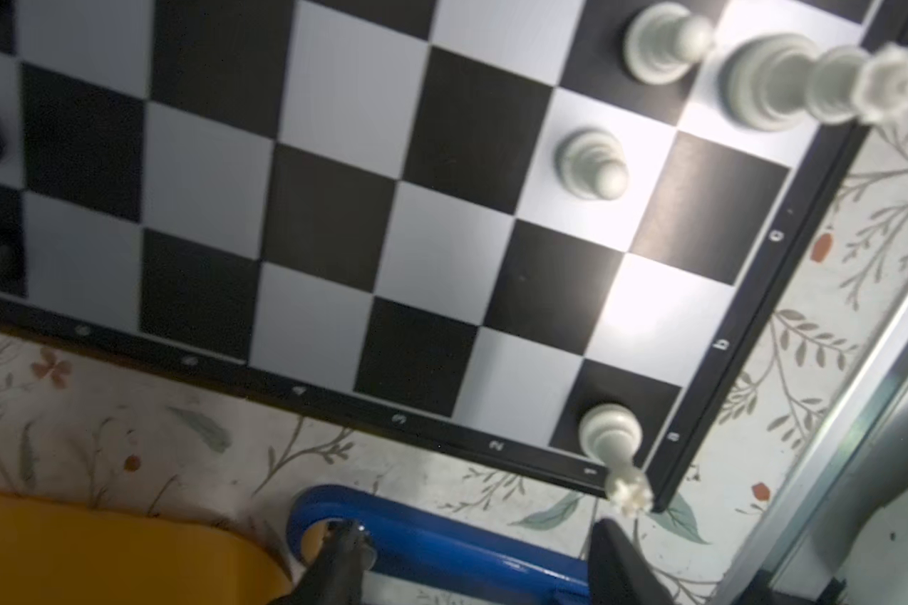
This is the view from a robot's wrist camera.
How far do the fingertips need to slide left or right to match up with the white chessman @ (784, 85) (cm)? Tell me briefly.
Roughly 6.7 cm to the right for the white chessman @ (784, 85).

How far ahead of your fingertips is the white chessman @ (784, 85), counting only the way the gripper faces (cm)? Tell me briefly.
4.6 cm in the pointing direction.

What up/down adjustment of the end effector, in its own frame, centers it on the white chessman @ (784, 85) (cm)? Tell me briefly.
Move 7.5 cm up.

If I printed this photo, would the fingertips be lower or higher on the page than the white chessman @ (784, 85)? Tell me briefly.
In the photo, the fingertips appear lower than the white chessman @ (784, 85).

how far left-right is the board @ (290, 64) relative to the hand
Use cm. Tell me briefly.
Around 4.3 cm to the left.

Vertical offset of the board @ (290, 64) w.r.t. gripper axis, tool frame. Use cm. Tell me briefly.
7.8 cm up.

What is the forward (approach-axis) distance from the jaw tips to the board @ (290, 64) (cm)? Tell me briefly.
Around 6.5 cm to go.

